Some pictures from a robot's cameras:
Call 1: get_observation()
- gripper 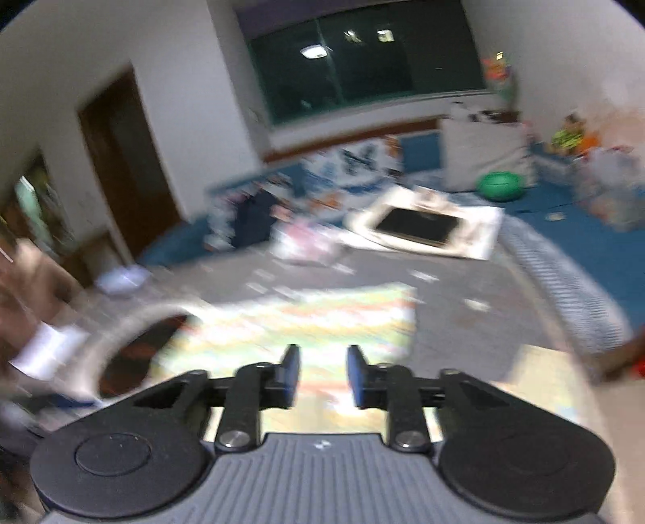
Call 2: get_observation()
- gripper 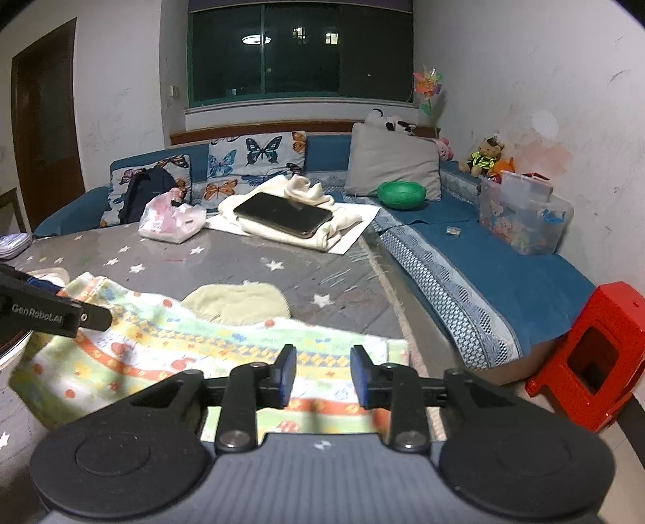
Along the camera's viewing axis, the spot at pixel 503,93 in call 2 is 1.22 metres out.
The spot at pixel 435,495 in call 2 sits 0.04 metres from the camera.
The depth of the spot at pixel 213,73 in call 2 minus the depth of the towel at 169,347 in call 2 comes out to 1.81 metres.
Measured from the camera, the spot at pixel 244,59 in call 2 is 2.01 metres away.
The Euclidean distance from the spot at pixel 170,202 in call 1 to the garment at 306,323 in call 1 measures 2.40 metres.
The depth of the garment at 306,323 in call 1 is 0.38 metres.
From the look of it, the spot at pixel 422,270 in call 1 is 0.42 metres from the camera.
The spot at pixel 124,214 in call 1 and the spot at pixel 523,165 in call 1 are 3.25 metres apart.
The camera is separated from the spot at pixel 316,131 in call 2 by 1.92 metres.
